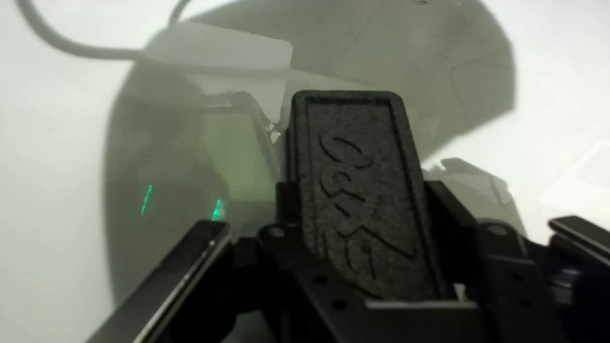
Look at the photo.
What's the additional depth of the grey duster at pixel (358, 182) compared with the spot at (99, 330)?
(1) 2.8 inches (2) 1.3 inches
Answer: 1
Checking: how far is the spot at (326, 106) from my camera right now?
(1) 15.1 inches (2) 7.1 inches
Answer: 2
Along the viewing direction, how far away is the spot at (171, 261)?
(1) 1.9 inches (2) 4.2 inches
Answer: 2
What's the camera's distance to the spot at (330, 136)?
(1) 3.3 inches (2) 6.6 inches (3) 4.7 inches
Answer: 2
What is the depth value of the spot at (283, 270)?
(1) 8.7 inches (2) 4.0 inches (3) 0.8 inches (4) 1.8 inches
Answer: 2
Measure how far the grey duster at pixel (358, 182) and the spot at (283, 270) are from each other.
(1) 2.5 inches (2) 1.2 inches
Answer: 1
